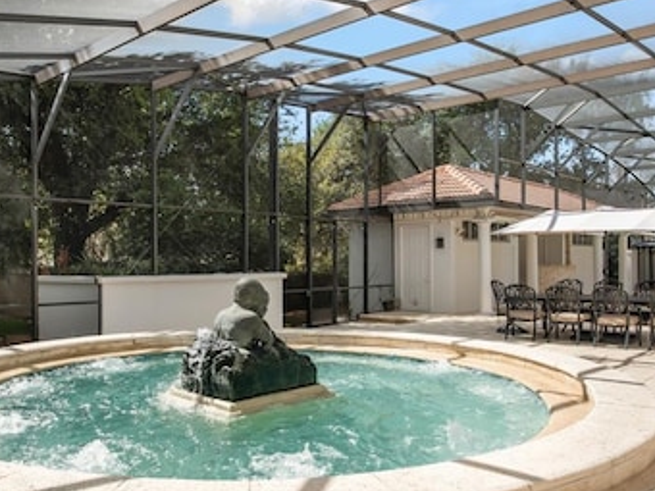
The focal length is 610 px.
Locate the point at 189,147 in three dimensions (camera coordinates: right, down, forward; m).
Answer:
(-3.22, -2.27, 14.17)

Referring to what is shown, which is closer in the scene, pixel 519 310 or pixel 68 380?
pixel 68 380

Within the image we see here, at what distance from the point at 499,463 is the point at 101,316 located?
27.3ft

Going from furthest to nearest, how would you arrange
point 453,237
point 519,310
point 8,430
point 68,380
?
point 453,237 → point 519,310 → point 68,380 → point 8,430

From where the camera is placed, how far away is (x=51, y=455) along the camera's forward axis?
4.24m

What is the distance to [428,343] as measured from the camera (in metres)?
8.54

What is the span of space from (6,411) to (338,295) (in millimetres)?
10062

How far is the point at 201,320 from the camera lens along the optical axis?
11.4 metres

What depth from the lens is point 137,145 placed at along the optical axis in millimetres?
13268

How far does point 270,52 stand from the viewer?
995 cm

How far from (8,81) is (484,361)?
891 cm

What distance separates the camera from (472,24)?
918 centimetres

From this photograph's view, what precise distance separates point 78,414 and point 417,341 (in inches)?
190

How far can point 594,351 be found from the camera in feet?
32.6

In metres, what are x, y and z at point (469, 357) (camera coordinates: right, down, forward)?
(1.81, 1.45, 8.01)

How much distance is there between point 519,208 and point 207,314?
9.52 m

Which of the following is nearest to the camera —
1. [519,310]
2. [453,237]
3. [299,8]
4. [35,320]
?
[299,8]

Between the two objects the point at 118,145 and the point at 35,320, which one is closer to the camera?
the point at 35,320

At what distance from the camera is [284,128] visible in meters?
17.1

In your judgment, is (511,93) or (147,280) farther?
(511,93)

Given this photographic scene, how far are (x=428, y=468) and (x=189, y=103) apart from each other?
41.2 ft

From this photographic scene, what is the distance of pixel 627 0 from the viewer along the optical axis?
28.5 ft

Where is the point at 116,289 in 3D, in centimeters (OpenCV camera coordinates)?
(-366, 77, 1039)
